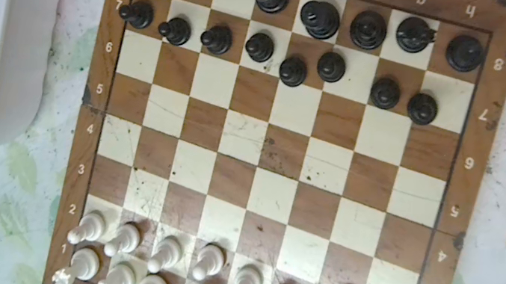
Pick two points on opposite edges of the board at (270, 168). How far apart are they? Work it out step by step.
Actual size: about 23.9 cm
Edges: (78, 117), (468, 221)
Size in the image = sqrt((468 - 78)^2 + (221 - 117)^2) = 404 px
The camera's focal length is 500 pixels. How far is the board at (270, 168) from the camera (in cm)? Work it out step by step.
Depth = focal length * actual size / size in the image = 500 * 23.9 / 404 = 29.6 cm
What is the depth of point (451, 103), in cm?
26.8
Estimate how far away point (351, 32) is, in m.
0.274
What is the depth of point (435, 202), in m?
0.271
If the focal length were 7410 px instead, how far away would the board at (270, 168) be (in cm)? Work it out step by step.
Depth = focal length * actual size / size in the image = 7410 * 23.9 / 404 = 438.4 cm
